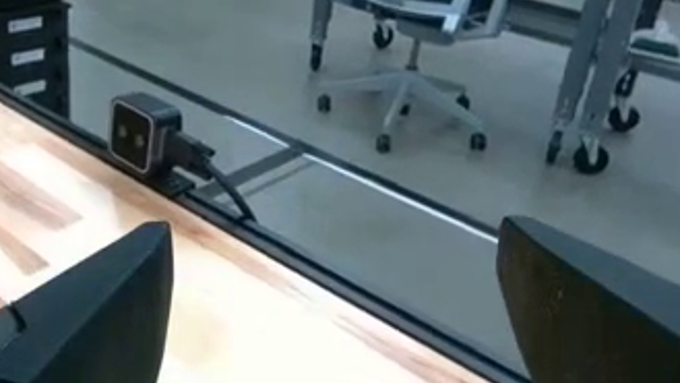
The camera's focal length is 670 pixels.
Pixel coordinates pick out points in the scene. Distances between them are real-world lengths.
[INFO] the spot at (63, 295) / the spot at (147, 27) distance: 3.72 metres
[INFO] greater camera distance (the spot at (48, 363), the spot at (153, 241)): the spot at (153, 241)
[INFO] the spot at (63, 295) camera range: 0.08 metres
[INFO] the spot at (147, 27) observed depth: 3.53 metres
[INFO] more distant of the spot at (457, 98) / the spot at (614, 30): the spot at (457, 98)
[INFO] estimated 3D distance, the spot at (48, 363) to the spot at (153, 241): 0.03 metres
